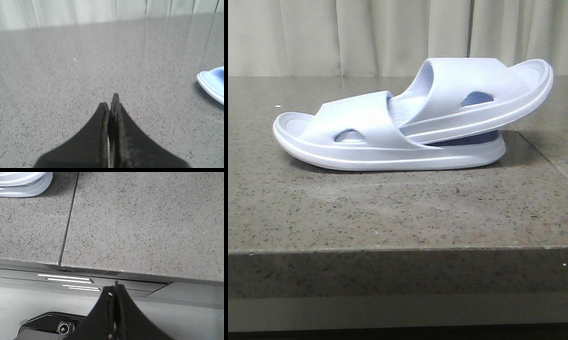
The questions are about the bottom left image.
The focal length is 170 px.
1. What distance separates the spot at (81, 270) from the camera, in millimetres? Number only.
283
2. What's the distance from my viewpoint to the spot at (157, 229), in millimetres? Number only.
279
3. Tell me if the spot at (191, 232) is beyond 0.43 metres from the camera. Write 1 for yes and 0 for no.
0
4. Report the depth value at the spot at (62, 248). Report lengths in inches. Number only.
10.9
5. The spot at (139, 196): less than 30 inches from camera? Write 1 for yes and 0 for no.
1
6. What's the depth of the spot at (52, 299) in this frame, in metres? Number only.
0.962
